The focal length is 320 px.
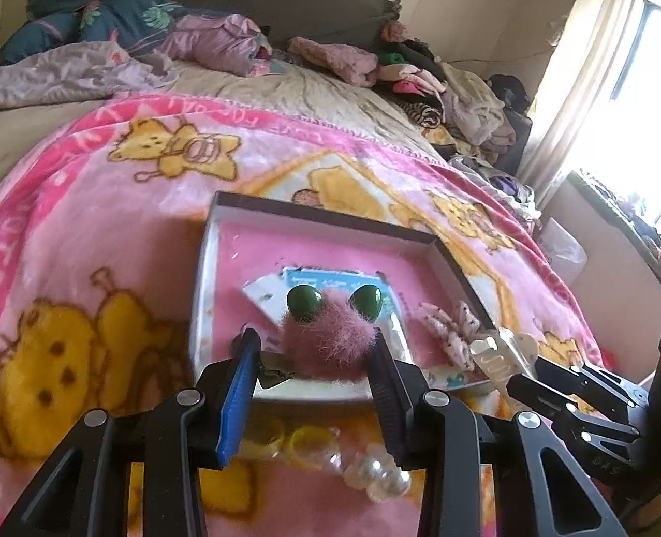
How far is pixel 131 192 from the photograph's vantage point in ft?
1.036

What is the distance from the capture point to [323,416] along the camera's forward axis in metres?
0.216

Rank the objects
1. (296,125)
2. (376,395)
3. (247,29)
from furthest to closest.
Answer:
(247,29)
(296,125)
(376,395)

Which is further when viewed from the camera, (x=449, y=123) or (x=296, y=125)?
(x=449, y=123)

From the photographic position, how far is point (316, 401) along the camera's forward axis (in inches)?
7.41

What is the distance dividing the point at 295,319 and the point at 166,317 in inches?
6.57

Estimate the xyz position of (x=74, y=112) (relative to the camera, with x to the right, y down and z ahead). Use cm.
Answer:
(-52.2, -32.2, 43.8)

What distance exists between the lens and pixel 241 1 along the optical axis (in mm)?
1304

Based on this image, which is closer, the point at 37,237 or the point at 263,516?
the point at 263,516

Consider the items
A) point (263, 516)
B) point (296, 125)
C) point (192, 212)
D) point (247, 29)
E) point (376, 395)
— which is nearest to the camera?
point (376, 395)

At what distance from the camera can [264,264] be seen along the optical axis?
1.039 ft

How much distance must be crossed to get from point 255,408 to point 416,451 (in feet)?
0.475

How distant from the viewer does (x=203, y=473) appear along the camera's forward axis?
0.163 metres

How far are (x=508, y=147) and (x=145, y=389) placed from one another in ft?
6.790

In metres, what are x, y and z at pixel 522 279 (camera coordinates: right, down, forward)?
(0.364, 0.023, 0.526)

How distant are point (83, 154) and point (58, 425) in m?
0.378

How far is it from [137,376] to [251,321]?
10.6 cm

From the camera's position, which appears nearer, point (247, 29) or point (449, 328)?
point (449, 328)

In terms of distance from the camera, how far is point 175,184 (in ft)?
1.166

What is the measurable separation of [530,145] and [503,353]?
1.939 meters

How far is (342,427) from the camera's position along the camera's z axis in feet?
0.733

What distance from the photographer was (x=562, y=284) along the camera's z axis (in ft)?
1.826

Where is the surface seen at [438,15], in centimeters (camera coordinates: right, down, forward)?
(81.5, -180.1, 165.8)
